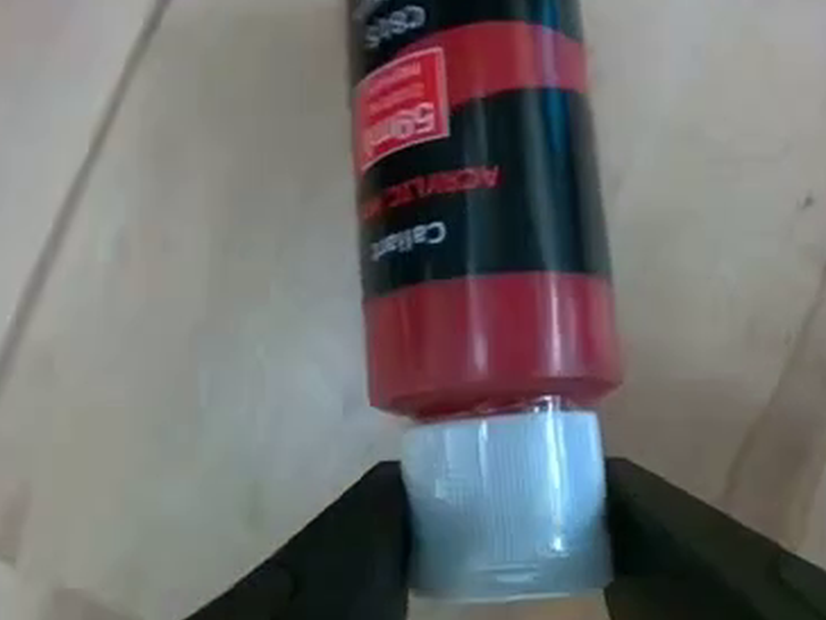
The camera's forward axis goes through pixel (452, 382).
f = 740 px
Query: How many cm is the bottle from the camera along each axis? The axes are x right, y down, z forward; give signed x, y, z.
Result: 0.5, -0.1, 8.8
